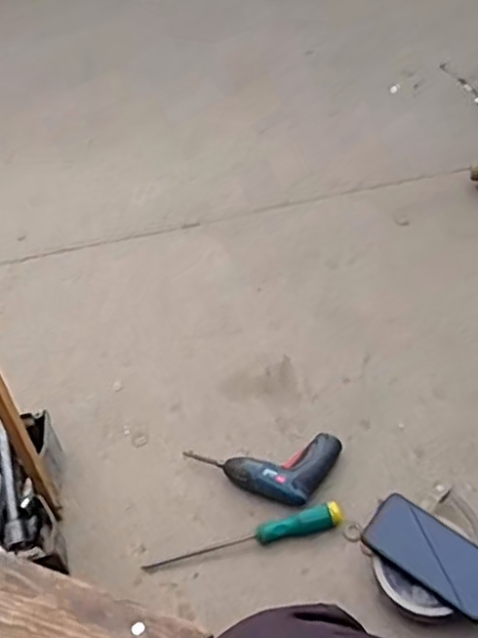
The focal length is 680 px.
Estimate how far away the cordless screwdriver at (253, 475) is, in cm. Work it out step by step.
Opposite edges: (186, 457), (336, 436)
Real size parallel to the image plane: about 21.0 cm
Size in pixels = sqrt((336 - 186)^2 + (457 - 436)^2) = 151 px
Depth = focal length * real size / size in pixels = 680 * 21.0 / 151 = 94.6 cm
